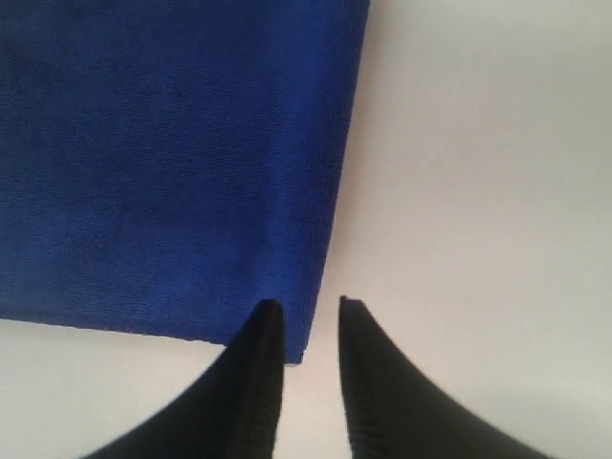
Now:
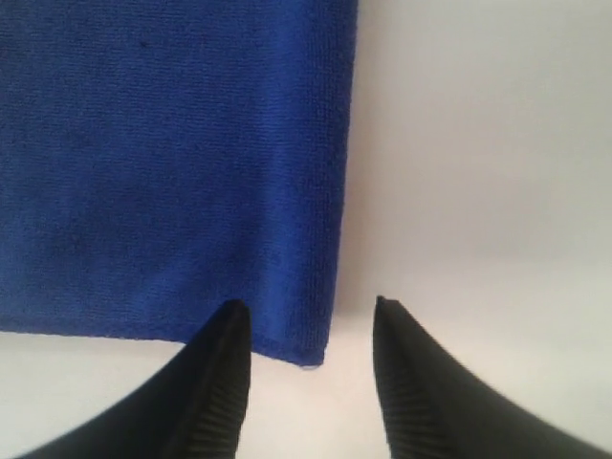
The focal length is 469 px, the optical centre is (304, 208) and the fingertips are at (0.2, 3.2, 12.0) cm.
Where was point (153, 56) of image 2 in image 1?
[185, 103]
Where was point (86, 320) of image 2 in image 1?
[101, 316]
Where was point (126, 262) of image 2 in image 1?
[143, 269]
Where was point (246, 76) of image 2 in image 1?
[261, 128]
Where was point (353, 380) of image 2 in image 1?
[325, 377]
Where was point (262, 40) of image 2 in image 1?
[277, 102]
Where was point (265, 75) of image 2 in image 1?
[277, 130]
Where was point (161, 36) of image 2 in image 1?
[194, 89]
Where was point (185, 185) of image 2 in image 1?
[201, 210]
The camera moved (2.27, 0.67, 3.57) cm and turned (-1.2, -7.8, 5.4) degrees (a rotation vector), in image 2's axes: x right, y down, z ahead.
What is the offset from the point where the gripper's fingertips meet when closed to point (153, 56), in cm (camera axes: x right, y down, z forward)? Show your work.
Match in image 1: (185, 103)
Lens distortion: small
With the camera's turn undone = (185, 103) rotated by (1.2, 7.8, -5.4) degrees = (241, 104)
Disparity in x = 241 - 153 = 88 px
Pixels from centre = 241 - 304 = -63 px
Depth = (focal length * move right - pixels from centre * move ahead) / disparity = (469 * 2.27 - (-63) * 3.57) / 88 = (1064.63 - (-224.91)) / 88 = 1289.54 / 88 = 14.7 cm
Right of the camera = (x - centre x) * depth / focal length = (153 - 304) * 14.7 / 469 = -4.7 cm
Down from the camera = (y - centre y) * depth / focal length = (56 - 208) * 14.7 / 469 = -4.8 cm
Offset = (right, down, depth) - fingertips = (-4.7, -4.8, 14.7) - (0.2, 3.2, 12.0) = (-4.9, -8.0, 2.7) cm
Between the fingers? no
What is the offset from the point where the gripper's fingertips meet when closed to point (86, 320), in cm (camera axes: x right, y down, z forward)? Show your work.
Match in image 1: (101, 316)
Lens distortion: small
With the camera's turn undone = (101, 316) rotated by (1.2, 7.8, -5.4) degrees = (184, 316)
Disparity in x = 184 - 86 = 98 px
Pixels from centre = 184 - 304 = -120 px
Depth = (focal length * move right - pixels from centre * move ahead) / disparity = (469 * 2.27 - (-120) * 3.57) / 98 = (1064.63 - (-428.4)) / 98 = 1493.03 / 98 = 15.2 cm
Right of the camera = (x - centre x) * depth / focal length = (86 - 304) * 15.2 / 469 = -7.1 cm
Down from the camera = (y - centre y) * depth / focal length = (320 - 208) * 15.2 / 469 = 3.6 cm
Offset = (right, down, depth) - fingertips = (-7.1, 3.6, 15.2) - (0.2, 3.2, 12.0) = (-7.3, 0.4, 3.2) cm
Between the fingers? no
